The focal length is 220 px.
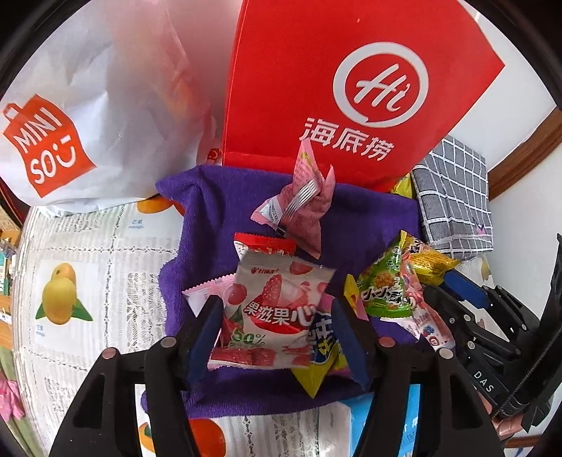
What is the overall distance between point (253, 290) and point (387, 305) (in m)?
0.137

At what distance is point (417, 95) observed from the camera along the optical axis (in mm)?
118

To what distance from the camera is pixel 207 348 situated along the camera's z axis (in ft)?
0.285

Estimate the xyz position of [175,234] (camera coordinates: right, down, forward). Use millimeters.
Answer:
(-97, -9, 189)

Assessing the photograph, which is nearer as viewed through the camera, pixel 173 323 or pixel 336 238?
pixel 173 323

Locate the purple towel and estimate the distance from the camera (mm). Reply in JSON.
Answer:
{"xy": [218, 218], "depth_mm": 194}

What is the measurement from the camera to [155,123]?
0.123m

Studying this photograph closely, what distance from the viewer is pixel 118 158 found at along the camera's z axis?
119 mm

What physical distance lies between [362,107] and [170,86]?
150 mm

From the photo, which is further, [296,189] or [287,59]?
[296,189]

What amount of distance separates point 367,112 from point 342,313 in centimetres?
15.5

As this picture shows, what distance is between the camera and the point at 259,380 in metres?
0.149

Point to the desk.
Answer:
(88, 239)

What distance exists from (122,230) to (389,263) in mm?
259

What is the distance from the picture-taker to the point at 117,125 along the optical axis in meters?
0.096

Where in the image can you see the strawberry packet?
[278,306]

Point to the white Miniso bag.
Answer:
(88,105)

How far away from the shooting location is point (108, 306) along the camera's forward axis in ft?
0.477

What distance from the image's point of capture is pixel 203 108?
0.172 metres

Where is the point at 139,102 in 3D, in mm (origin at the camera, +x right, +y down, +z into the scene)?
(-90, -93, 97)

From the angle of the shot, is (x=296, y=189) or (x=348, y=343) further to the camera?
(x=296, y=189)
